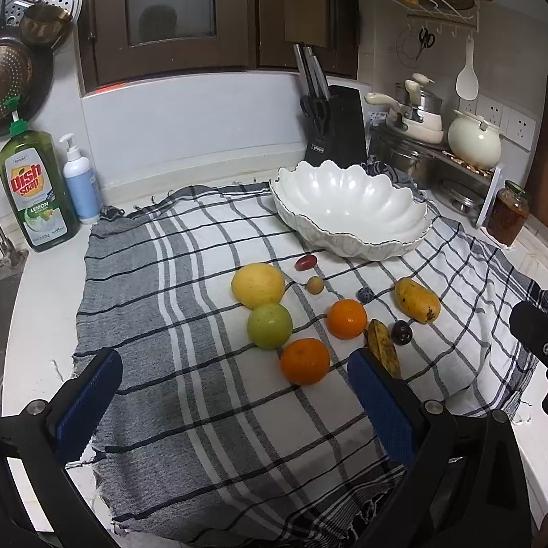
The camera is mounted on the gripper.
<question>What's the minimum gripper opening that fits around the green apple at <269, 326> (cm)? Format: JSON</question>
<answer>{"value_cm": 4.8}</answer>
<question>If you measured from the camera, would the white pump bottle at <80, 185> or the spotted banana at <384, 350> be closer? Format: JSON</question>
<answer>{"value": "spotted banana"}</answer>
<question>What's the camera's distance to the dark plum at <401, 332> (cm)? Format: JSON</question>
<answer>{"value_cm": 26.9}</answer>
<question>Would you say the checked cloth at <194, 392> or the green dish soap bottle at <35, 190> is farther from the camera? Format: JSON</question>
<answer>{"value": "green dish soap bottle"}</answer>
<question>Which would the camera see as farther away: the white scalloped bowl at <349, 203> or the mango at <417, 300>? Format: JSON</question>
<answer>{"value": "white scalloped bowl"}</answer>
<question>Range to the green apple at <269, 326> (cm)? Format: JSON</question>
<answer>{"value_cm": 26.7}</answer>
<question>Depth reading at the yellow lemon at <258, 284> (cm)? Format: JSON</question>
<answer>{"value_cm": 29.6}</answer>
